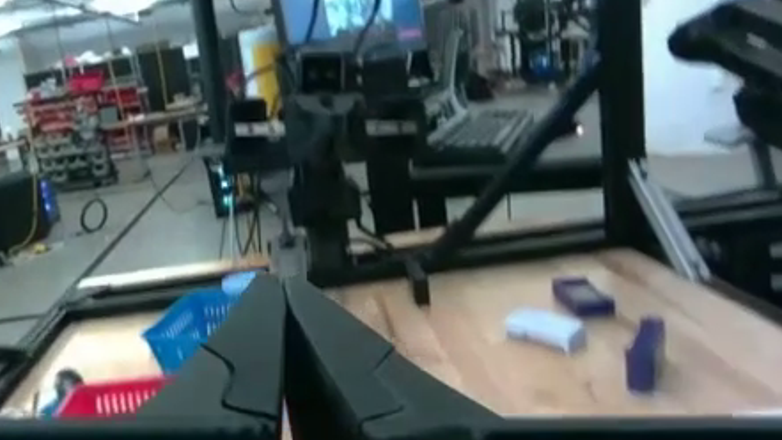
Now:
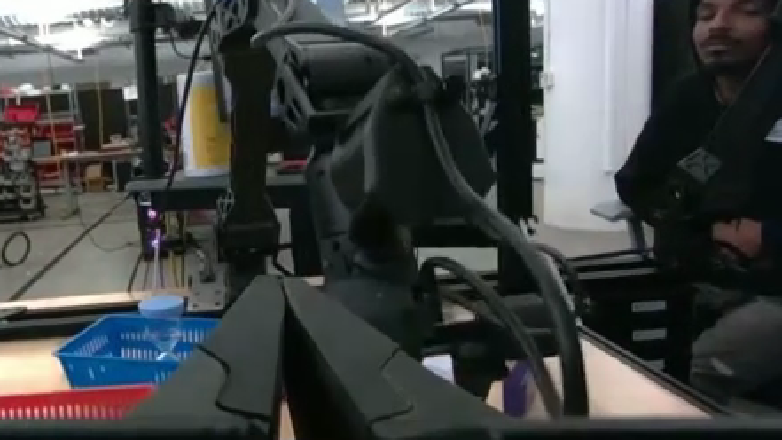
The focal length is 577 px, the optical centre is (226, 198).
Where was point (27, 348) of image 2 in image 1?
[116, 326]
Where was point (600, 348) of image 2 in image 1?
[730, 302]
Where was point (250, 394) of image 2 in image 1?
on the gripper
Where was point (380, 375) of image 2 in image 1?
on the gripper
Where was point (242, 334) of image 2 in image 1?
on the gripper
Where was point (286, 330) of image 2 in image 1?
on the gripper
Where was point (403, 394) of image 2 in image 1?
on the gripper
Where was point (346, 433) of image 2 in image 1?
on the gripper
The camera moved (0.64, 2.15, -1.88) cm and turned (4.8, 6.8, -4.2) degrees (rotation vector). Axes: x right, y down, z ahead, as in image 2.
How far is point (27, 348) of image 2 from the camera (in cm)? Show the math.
In image 1: (116, 326)
Lens distortion: small
Without the rotation = (116, 326) rotated by (-4.8, -6.8, 4.2) degrees = (28, 371)
Shift in y = 371 − 348 = 23 px
Pixels from centre = 371 − 198 = 173 px
Depth = (focal length × move down − pixels from centre × move ahead) / shift = (577 × 2.15 − 173 × (-1.88)) / 23 = (1240.55 − (-325.24)) / 23 = 1565.79 / 23 = 68.1 cm
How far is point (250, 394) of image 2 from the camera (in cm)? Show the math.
In image 1: it moves with the camera, so can't triangulate
Estimated depth ≈ 6.2 cm
